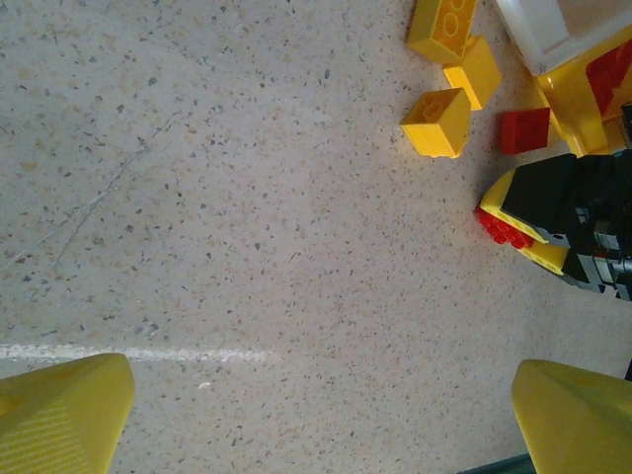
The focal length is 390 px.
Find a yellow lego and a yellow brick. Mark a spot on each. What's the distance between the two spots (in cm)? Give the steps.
Yellow lego: at (441, 22), depth ≈ 22.7 cm
Yellow brick: at (435, 125), depth ≈ 23.3 cm
Offset in the image plane ≈ 6.1 cm
Depth offset = 23.3 - 22.7 = 0.6 cm
Total distance = √(offset in the image plane² + depth offset²) = √(6.1² + 0.6²) = 6.1 cm
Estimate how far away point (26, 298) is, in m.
0.163
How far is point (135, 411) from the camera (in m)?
0.199
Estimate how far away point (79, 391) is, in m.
0.074
